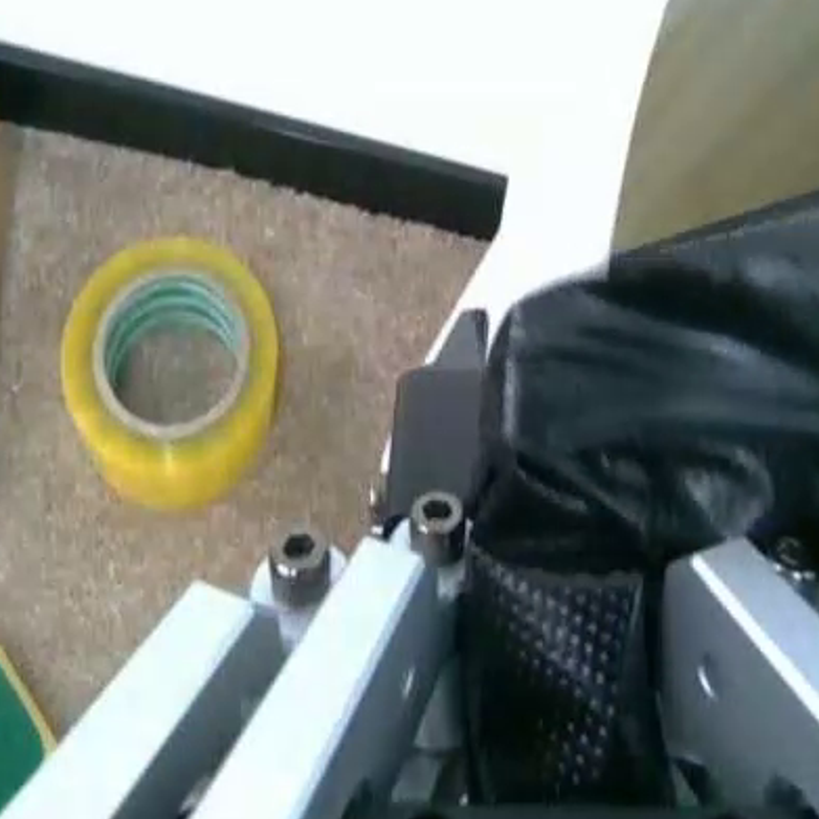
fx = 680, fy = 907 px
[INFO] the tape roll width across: 11.9 centimetres
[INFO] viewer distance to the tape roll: 42.5 centimetres
